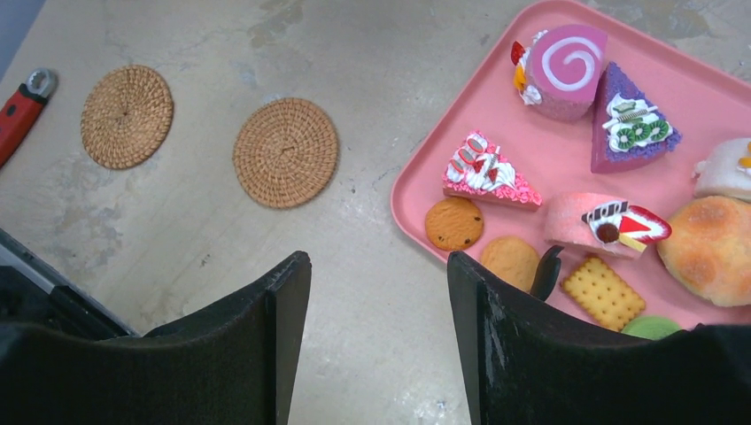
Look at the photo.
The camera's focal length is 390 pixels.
> For grasp planning: is the width of the square biscuit less than 5.6 centimetres?
Yes.
> Ignoring horizontal offset, is the square biscuit down or up from the purple pastry in the frame?
Down.
> Holding the camera still, in which sideways direction must the pink tray at (702,99) be moved to be centred in the image?
Left.
